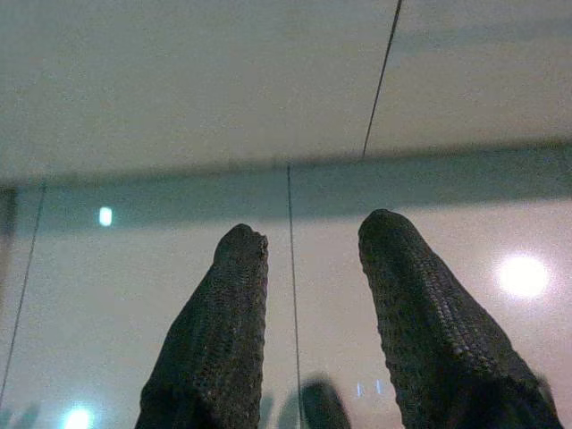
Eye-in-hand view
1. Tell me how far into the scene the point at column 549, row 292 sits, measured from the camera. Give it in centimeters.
66.1 centimeters
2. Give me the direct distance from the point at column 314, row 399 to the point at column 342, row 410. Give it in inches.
2.0 inches
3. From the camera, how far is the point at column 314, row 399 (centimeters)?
63.0 centimeters
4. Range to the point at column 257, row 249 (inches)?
3.4 inches
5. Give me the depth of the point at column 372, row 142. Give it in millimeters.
659 millimeters
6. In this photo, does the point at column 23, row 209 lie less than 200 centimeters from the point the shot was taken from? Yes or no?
yes
